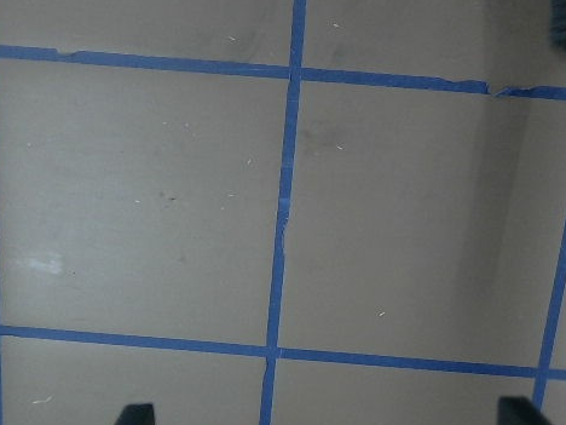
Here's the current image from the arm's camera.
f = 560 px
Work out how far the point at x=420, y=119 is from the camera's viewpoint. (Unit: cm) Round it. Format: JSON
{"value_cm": 45}
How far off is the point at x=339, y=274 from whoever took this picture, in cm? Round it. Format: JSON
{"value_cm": 48}
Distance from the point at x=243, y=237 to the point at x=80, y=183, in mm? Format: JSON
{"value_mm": 143}
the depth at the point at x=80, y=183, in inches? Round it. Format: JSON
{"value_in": 18}
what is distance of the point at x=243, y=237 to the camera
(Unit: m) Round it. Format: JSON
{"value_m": 0.47}
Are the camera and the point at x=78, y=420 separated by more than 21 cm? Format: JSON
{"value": true}
